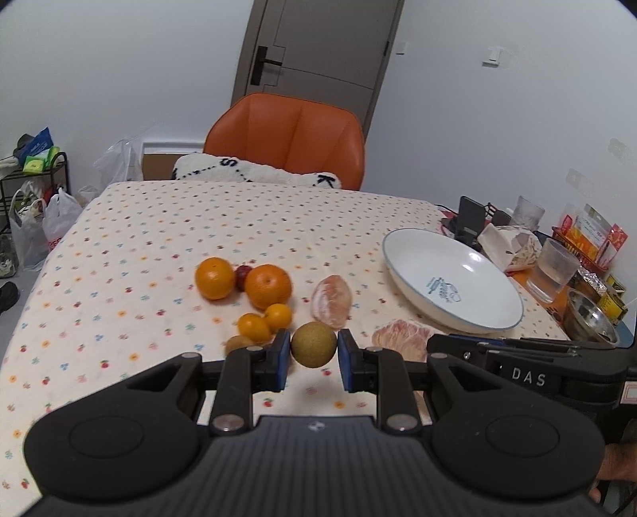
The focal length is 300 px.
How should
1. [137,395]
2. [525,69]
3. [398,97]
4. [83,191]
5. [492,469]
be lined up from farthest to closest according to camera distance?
[398,97] → [83,191] → [525,69] → [137,395] → [492,469]

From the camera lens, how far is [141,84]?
118.0 cm

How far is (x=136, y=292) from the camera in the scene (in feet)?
0.804

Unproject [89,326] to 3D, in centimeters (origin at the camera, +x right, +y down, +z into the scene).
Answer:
(-19.5, 5.2, 19.6)

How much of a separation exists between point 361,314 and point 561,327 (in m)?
0.392

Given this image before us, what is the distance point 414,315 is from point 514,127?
3.340 feet

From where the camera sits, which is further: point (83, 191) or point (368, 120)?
point (368, 120)

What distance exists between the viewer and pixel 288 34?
1.275 m

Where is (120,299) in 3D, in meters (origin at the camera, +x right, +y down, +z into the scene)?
(-0.183, 0.031, 0.232)

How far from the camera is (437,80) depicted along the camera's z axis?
3.866 feet

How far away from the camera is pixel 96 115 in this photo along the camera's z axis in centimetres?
116.1

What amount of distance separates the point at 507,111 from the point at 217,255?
117.4 cm

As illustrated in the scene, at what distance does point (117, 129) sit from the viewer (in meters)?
1.266

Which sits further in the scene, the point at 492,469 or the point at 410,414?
the point at 410,414

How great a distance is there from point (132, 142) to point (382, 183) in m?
1.494

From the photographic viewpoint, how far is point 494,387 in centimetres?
7.0

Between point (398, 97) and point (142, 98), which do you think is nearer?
point (142, 98)

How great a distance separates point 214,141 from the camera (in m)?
0.773

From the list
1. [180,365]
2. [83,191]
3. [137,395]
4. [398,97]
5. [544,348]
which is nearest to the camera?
[137,395]

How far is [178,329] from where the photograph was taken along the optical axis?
22.7 cm

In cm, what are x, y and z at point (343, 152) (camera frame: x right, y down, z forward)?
(7.8, -32.1, 79.3)

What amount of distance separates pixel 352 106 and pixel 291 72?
452mm

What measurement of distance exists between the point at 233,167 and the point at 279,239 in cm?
46.4
